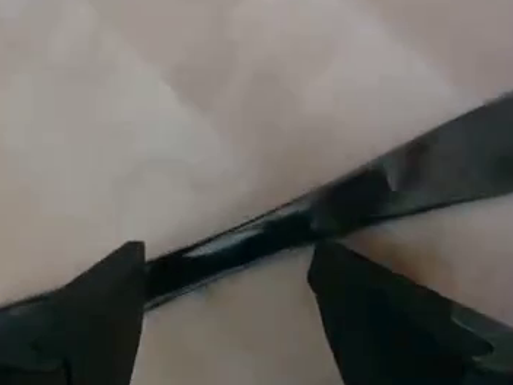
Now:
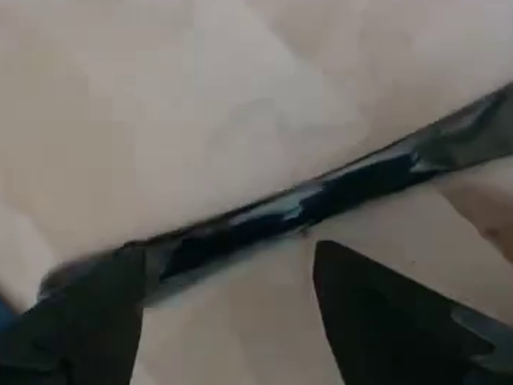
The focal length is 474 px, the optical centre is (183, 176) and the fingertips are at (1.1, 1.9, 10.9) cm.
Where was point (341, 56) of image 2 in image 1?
[234, 112]
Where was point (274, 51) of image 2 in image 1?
[170, 106]
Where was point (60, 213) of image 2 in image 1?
out of view
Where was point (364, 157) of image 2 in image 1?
[271, 212]
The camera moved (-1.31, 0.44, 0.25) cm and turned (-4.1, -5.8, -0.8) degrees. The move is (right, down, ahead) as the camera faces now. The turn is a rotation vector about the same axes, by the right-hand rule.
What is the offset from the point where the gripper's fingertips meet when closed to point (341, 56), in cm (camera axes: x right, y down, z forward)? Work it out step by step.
Same point in image 1: (234, 112)
Lens distortion: small
Corrected for the turn = (234, 112) rotated by (4.1, 5.8, 0.8) degrees = (285, 77)
Parallax in x = 285 - 341 = -56 px
Pixels from centre = 285 - 183 = 102 px
Depth = (focal length * move right - pixels from centre * move ahead) / parallax = (474 * (-1.31) - 102 * 0.25) / (-56) = (-620.94 - 25.5) / (-56) = -646.44 / (-56) = 11.5 cm
Right of the camera = (x - centre x) * depth / focal length = (341 - 183) * 11.5 / 474 = 3.8 cm
Down from the camera = (y - centre y) * depth / focal length = (56 - 176) * 11.5 / 474 = -2.9 cm
From the fingertips = (right, down, depth) - fingertips = (3.8, -2.9, 11.5) - (1.1, 1.9, 10.9) = (2.7, -4.8, 0.6) cm
Between the fingers? no
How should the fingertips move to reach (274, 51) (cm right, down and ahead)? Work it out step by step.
Same point in image 1: (170, 106)
Lens distortion: small
Corrected for the turn = (170, 106) rotated by (4.1, 5.8, 0.8) degrees = (219, 71)
Parallax in x = 219 - 274 = -55 px
Pixels from centre = 219 - 183 = 36 px
Depth = (focal length * move right - pixels from centre * move ahead) / parallax = (474 * (-1.31) - 36 * 0.25) / (-55) = (-620.94 - 9) / (-55) = -629.94 / (-55) = 11.5 cm
Right of the camera = (x - centre x) * depth / focal length = (274 - 183) * 11.5 / 474 = 2.2 cm
Down from the camera = (y - centre y) * depth / focal length = (51 - 176) * 11.5 / 474 = -3.0 cm
From the fingertips = (right, down, depth) - fingertips = (2.2, -3.0, 11.5) - (1.1, 1.9, 10.9) = (1.1, -4.9, 0.6) cm
Between the fingers? no
